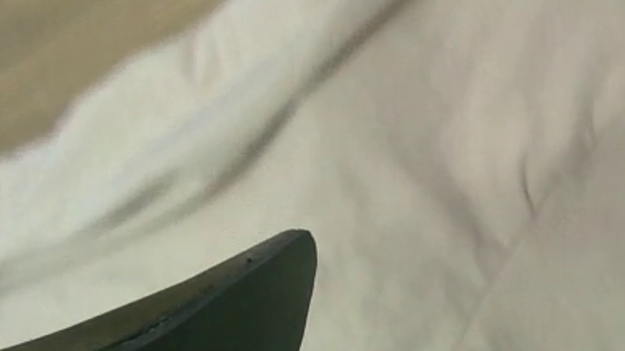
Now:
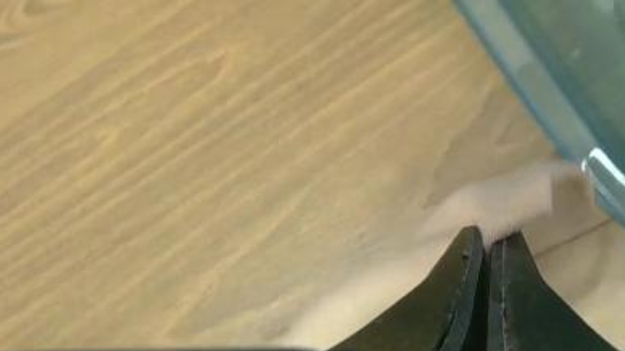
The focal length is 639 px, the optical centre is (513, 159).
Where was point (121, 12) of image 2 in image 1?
out of view
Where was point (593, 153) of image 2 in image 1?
out of view
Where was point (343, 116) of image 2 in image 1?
out of view
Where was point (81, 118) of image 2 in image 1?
out of view
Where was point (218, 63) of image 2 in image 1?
out of view
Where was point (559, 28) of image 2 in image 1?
out of view
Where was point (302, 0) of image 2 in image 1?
out of view
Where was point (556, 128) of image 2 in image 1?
out of view
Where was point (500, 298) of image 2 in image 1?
on the gripper
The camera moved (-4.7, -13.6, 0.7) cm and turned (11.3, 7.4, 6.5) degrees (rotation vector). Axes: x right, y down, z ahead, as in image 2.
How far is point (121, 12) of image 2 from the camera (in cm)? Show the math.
Match in image 1: out of view, so can't triangulate
Depth ≈ 29.6 cm
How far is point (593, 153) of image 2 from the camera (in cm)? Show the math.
Match in image 1: out of view, so can't triangulate
Depth ≈ 19.7 cm
